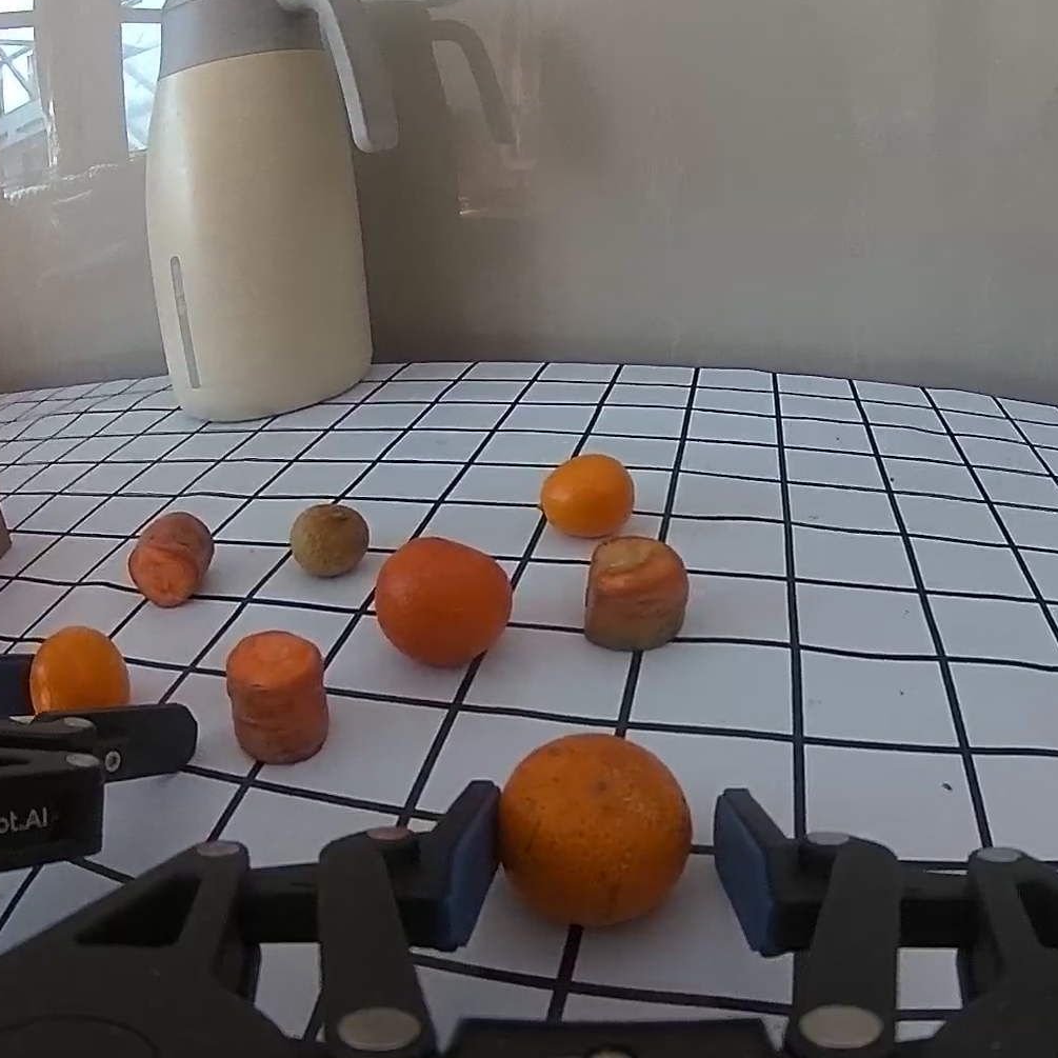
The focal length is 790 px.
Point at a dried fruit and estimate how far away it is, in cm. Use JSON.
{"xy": [330, 534], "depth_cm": 26.1}
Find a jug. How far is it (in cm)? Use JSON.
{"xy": [272, 63], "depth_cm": 31.3}
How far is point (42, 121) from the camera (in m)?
0.43
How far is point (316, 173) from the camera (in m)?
0.36
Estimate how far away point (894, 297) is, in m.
0.44
